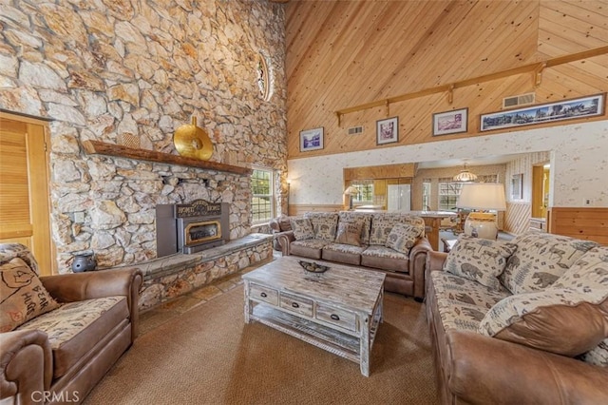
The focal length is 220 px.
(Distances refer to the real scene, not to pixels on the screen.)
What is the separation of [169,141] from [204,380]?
288 centimetres

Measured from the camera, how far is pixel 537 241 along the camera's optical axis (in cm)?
179

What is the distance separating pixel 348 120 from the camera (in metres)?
5.47

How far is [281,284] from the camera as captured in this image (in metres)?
1.95

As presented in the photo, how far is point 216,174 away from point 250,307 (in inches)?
89.6

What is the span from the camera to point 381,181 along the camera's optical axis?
760 cm

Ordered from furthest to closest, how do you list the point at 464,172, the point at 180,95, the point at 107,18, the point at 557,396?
the point at 464,172 → the point at 180,95 → the point at 107,18 → the point at 557,396

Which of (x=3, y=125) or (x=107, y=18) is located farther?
(x=107, y=18)

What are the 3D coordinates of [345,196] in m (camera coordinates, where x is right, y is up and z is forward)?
(1.07, 0.16, 5.66)

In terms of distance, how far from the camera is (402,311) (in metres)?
2.41

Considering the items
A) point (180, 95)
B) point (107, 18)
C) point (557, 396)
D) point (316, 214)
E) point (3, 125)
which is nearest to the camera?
point (557, 396)

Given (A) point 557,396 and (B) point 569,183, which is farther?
(B) point 569,183

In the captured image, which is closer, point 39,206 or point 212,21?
point 39,206

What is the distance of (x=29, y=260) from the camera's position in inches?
63.1

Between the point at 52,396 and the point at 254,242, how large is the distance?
2.75 meters

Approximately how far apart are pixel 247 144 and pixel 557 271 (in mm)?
4546

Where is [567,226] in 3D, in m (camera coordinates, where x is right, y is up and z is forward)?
(4.40, -0.40, 3.65)

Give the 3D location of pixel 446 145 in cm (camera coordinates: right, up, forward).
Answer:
(287, 114, 443)

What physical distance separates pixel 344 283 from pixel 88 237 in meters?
2.74

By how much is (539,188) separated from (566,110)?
9.24ft

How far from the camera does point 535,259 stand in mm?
1670

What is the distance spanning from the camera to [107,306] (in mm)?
1563

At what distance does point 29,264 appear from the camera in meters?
1.58
